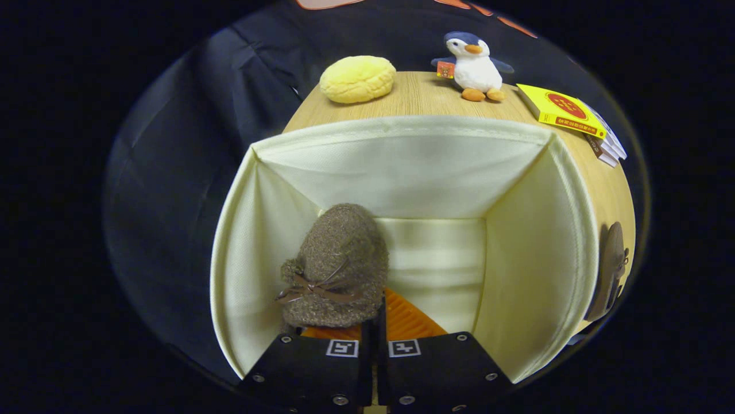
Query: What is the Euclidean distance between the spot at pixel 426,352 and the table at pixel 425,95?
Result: 462 mm
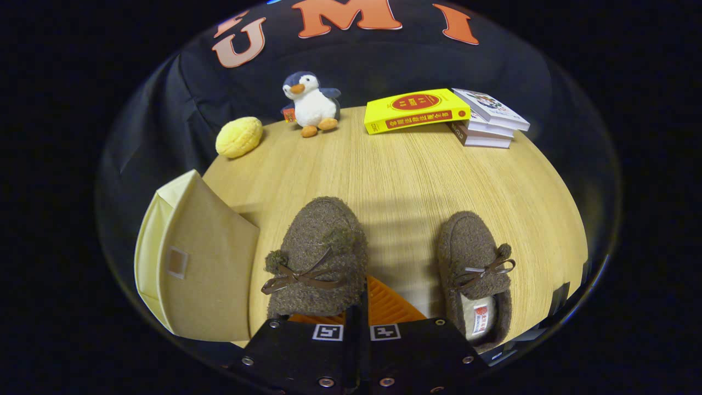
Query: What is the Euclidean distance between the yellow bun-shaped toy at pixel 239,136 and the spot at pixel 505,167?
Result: 708 mm
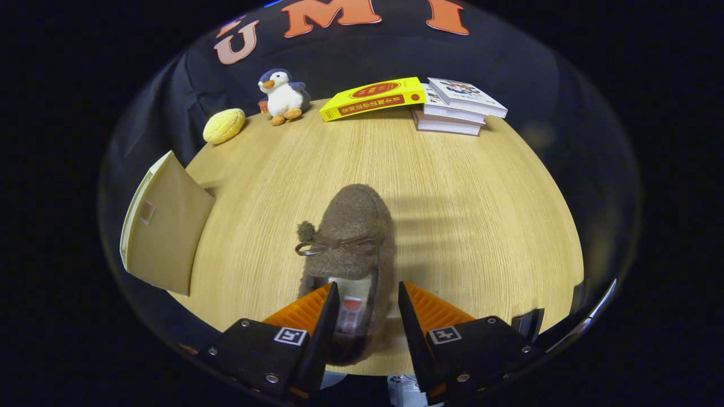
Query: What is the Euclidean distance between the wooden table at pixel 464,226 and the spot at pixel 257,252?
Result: 308 mm
